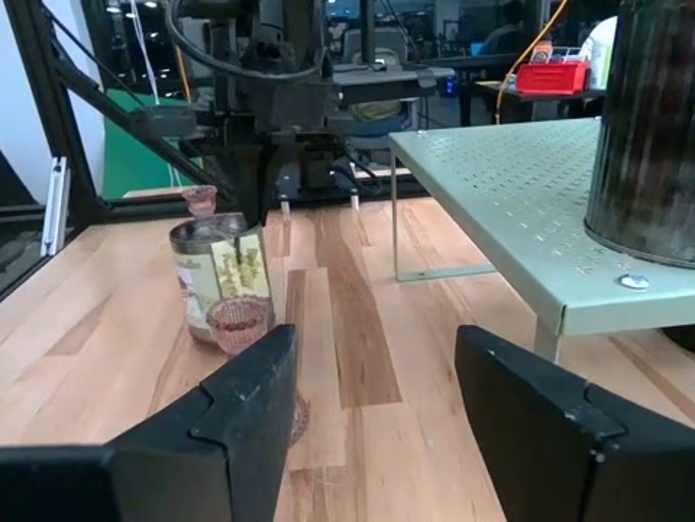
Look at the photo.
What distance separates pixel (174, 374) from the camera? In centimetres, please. 37.5 centimeters
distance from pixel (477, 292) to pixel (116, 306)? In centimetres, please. 37.2 centimeters
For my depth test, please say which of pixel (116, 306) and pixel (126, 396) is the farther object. pixel (116, 306)
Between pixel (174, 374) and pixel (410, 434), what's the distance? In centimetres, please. 19.5 centimeters
